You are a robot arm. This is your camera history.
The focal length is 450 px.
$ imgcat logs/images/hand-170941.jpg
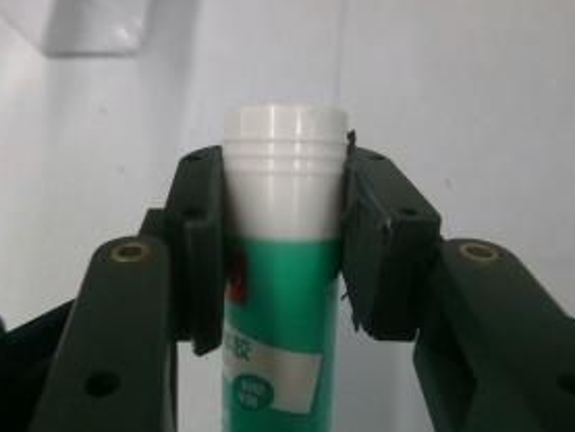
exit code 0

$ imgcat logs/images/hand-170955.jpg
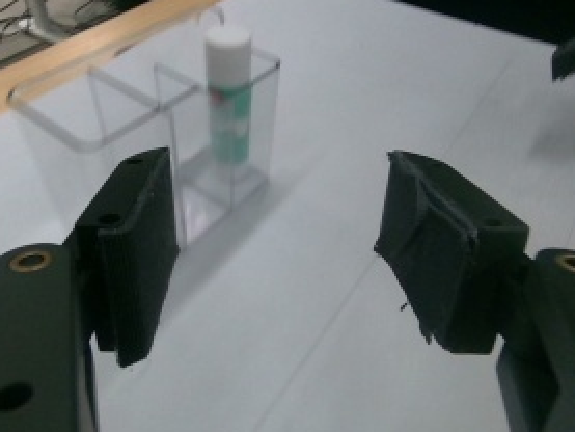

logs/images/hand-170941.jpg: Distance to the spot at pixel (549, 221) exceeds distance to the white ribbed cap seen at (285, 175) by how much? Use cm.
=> 7.0 cm
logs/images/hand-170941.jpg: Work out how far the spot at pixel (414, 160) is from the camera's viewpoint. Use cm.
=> 18.0 cm
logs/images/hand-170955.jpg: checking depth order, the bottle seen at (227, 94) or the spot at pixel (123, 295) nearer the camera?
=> the spot at pixel (123, 295)
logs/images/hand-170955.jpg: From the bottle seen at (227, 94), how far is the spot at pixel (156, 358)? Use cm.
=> 13.4 cm
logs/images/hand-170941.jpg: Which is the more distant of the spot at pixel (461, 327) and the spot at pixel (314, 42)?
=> the spot at pixel (314, 42)
